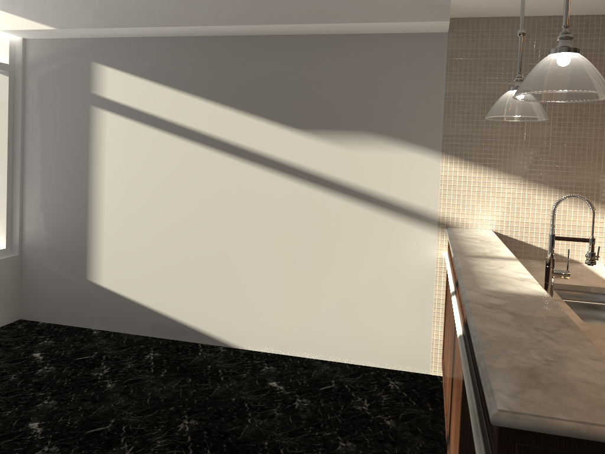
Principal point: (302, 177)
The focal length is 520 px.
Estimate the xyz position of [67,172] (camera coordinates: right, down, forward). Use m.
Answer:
(-2.04, -0.05, 4.51)

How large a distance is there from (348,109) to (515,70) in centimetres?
120

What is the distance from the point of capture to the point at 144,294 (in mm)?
4373

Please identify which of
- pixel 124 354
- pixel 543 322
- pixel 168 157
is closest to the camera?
pixel 543 322

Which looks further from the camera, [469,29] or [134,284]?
[134,284]

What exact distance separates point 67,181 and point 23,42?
127 centimetres

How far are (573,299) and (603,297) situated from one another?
0.49 feet

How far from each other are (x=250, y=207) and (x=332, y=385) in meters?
1.45

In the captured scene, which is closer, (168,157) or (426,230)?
(426,230)

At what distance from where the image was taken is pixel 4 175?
14.9ft

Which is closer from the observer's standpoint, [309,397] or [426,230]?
[309,397]

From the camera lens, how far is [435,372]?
3.82 meters

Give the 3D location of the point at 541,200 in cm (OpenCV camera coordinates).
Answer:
(166, 16, 361)

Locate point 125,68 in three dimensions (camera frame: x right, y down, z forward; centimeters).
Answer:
(-147, -91, 435)

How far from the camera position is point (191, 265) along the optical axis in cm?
426

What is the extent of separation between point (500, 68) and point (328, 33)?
1.26m

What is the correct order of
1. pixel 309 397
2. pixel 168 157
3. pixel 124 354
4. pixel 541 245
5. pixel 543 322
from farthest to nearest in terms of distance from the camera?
pixel 168 157, pixel 124 354, pixel 541 245, pixel 309 397, pixel 543 322

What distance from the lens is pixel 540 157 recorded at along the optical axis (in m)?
3.61

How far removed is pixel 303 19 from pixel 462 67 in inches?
46.4

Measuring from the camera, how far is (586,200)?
254cm

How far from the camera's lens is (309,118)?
13.1 ft

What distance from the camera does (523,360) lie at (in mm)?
1272

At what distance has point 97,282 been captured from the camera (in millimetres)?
4479
